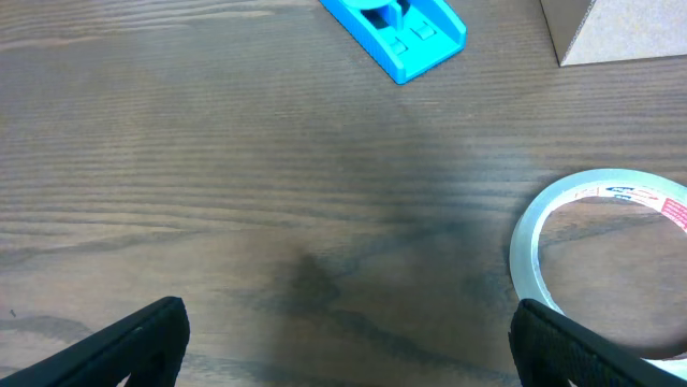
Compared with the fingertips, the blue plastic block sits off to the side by four centimetres right.
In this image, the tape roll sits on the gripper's right.
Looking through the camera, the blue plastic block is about twenty-three centimetres away.
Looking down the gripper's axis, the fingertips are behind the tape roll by eight centimetres.
